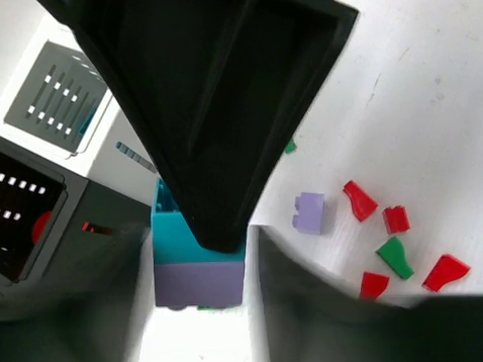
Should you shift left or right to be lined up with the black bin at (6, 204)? left
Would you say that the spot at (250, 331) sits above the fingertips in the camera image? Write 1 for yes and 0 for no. 0
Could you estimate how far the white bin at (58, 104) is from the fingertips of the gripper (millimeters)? about 256 mm
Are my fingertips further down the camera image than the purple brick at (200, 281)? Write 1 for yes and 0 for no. 0
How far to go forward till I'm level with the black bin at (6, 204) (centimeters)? about 12.0 cm
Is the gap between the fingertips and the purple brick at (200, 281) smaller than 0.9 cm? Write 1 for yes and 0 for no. 0
